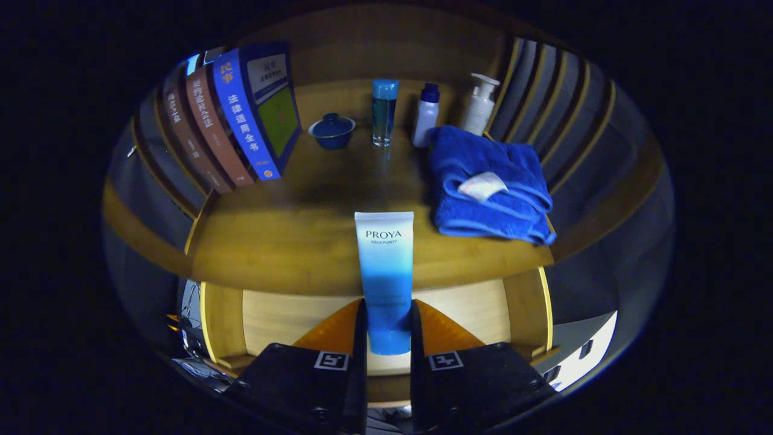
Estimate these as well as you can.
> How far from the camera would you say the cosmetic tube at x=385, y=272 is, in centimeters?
about 11.6 centimeters
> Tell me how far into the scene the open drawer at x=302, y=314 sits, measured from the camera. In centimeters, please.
about 26.6 centimeters
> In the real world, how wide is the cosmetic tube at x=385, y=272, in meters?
about 0.031 meters
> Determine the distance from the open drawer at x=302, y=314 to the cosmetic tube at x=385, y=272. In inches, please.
about 9.6 inches
